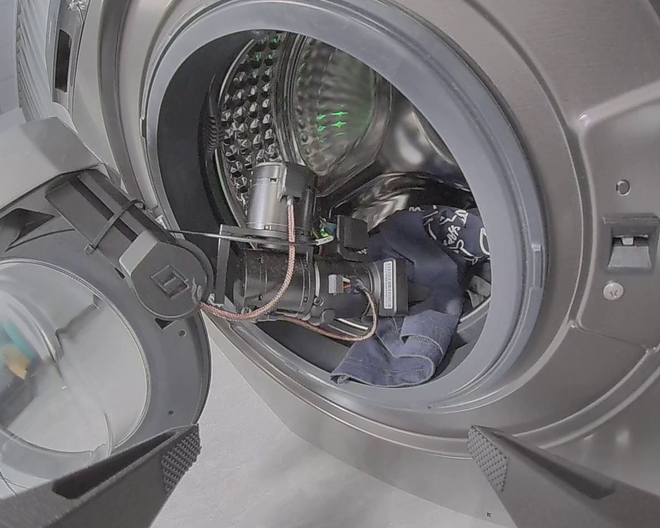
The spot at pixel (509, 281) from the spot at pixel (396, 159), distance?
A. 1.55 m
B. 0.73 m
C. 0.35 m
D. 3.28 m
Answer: C. 0.35 m
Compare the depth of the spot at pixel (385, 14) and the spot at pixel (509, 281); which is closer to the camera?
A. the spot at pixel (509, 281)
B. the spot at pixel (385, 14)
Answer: B. the spot at pixel (385, 14)
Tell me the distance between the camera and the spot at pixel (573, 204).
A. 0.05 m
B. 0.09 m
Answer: B. 0.09 m
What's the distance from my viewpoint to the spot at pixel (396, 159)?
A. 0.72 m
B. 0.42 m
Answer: B. 0.42 m
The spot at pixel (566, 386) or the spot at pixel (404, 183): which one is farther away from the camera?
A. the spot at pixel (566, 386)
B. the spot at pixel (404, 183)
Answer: B. the spot at pixel (404, 183)
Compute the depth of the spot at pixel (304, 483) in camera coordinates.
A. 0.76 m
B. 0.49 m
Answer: B. 0.49 m
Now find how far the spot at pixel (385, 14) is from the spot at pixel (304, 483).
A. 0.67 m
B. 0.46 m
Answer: A. 0.67 m
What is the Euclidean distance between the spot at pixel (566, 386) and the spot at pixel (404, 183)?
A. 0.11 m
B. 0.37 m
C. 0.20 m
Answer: B. 0.37 m
